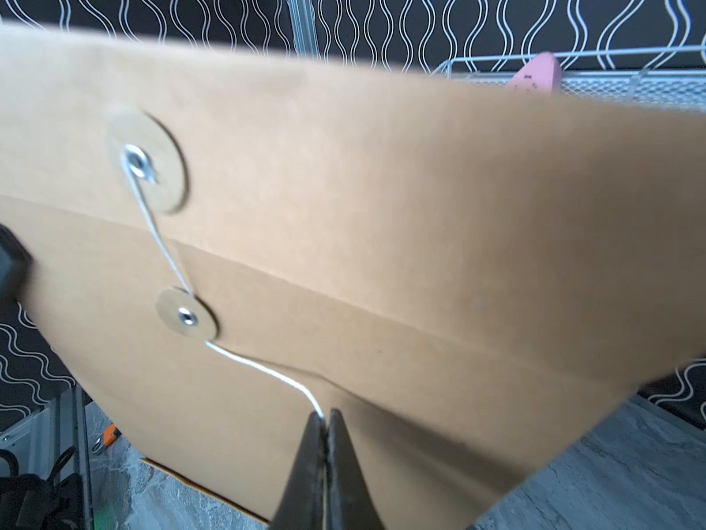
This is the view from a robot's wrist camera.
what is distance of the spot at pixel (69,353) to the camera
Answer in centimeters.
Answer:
16.0 centimeters
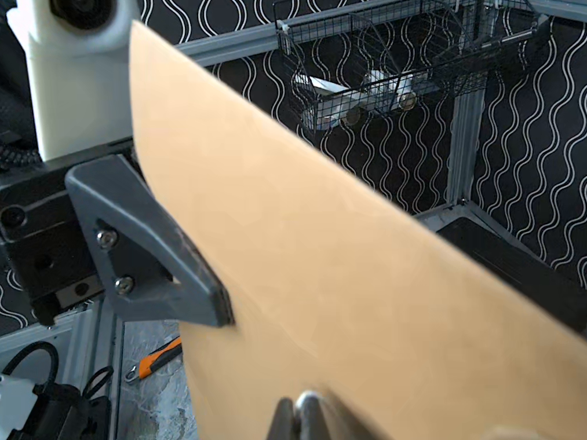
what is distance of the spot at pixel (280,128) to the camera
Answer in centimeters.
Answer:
7.3 centimeters
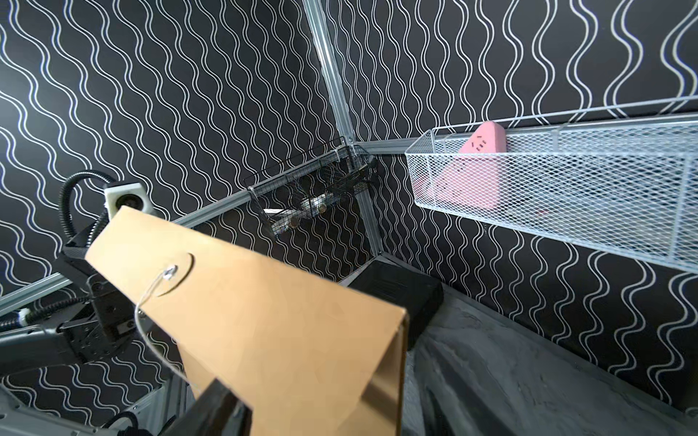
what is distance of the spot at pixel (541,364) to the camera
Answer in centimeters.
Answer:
46.3 centimeters
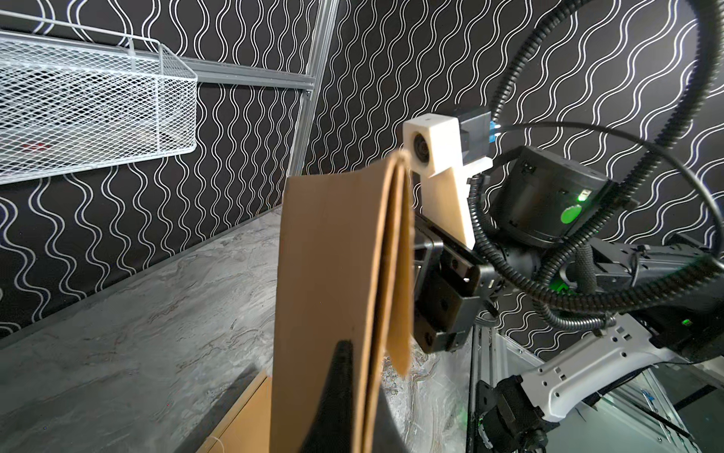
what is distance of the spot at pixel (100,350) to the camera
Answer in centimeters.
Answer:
41.0 centimeters
